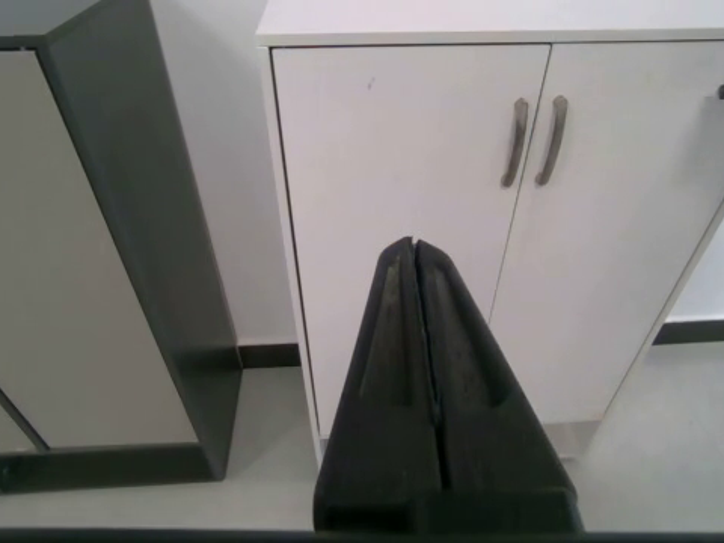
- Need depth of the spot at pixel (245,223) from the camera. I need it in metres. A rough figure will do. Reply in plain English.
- Seen from the camera, the spot at pixel (245,223) lies at a depth of 0.86 m.
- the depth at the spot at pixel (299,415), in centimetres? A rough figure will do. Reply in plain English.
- From where the picture was taken, the spot at pixel (299,415) is about 101 cm away.
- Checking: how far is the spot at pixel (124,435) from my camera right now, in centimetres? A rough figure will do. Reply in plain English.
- The z-distance from the camera to the spot at pixel (124,435) is 79 cm.
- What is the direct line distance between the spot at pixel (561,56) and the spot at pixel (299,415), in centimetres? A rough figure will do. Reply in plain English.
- The direct distance between the spot at pixel (561,56) and the spot at pixel (299,415) works out to 80 cm.
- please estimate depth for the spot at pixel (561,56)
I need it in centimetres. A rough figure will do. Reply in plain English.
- The spot at pixel (561,56) appears at a camera distance of 43 cm.
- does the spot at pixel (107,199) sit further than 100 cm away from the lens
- no
